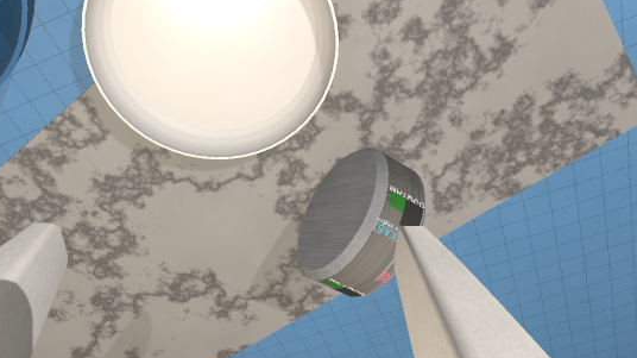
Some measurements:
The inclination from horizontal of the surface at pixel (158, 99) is 0°.
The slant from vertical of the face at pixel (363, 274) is 84°.
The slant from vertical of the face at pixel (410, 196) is 25°.
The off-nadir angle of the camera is 34°.
